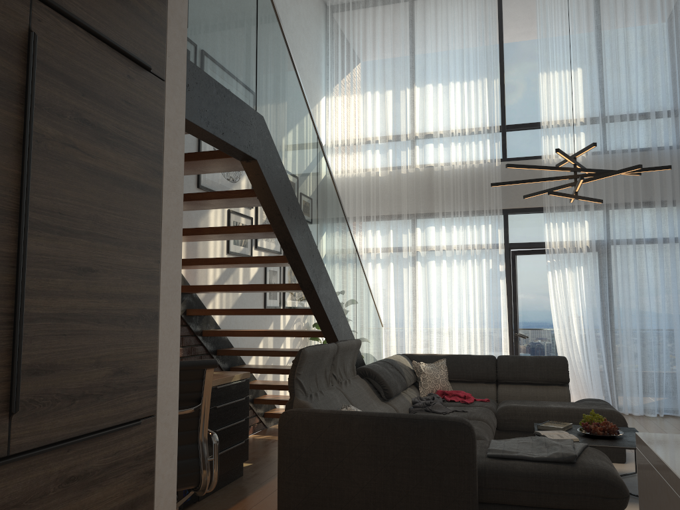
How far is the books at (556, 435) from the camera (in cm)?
398.2
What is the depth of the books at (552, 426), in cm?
428.9
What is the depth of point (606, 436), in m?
4.034
